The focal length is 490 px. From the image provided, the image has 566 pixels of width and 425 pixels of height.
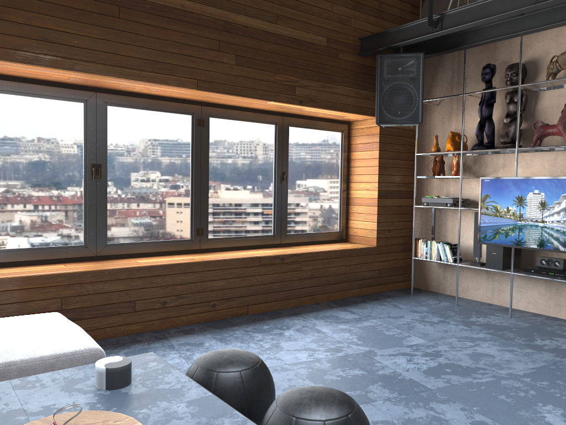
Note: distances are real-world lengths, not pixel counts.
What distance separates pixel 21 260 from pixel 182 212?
1383 mm

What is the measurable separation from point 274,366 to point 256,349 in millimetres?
361

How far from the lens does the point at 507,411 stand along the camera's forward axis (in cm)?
260

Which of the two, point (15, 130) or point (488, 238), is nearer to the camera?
point (15, 130)

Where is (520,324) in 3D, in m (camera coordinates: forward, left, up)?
(4.34, -2.11, -0.99)

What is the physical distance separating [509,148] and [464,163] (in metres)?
0.80

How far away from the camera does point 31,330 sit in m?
2.36

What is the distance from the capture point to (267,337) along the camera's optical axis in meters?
3.82

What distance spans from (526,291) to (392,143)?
2.07 metres

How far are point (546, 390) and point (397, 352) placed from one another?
970mm

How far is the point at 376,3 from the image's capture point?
5.29 metres

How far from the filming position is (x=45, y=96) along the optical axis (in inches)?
149

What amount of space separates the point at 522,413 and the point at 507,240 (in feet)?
7.13

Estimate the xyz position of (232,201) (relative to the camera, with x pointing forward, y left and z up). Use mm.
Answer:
(4864, 502, 97)

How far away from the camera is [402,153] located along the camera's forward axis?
5.67 m

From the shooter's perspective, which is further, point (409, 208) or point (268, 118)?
point (409, 208)

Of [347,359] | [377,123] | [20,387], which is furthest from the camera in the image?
[377,123]

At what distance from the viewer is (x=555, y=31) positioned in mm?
4555

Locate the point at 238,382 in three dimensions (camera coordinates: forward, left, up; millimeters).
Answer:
(1922, 174, -670)

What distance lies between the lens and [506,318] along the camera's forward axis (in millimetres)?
4515

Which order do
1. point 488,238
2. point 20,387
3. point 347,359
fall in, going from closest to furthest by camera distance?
point 20,387 < point 347,359 < point 488,238

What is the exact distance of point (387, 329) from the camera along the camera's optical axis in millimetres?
4090

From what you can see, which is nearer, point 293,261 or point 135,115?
point 135,115
